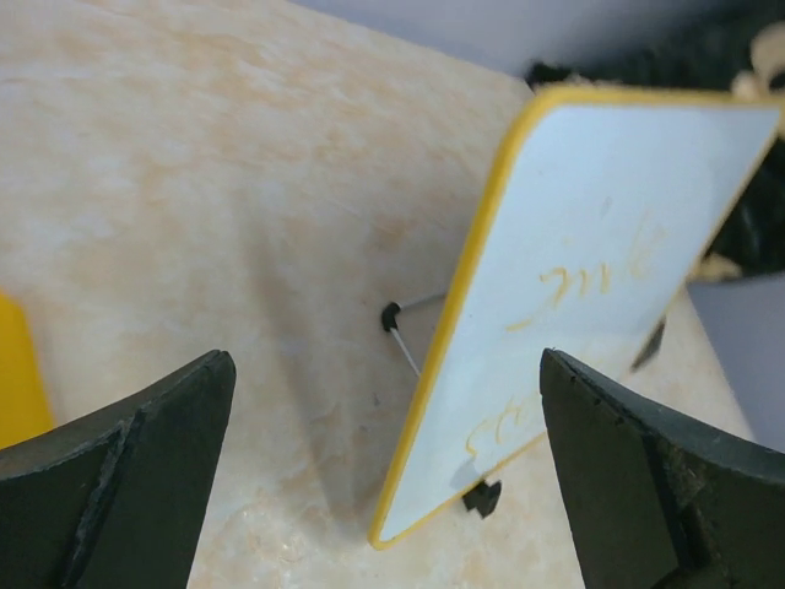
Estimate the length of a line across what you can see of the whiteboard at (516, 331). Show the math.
Physical size ≈ 28.6 cm
Endpoints: (379, 548), (669, 92)
Size in pixels = √((669 - 379)² + (548 - 92)²) = 540 px
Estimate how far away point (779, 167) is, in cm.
54.8
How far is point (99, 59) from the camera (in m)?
0.37
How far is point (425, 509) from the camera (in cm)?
32.7
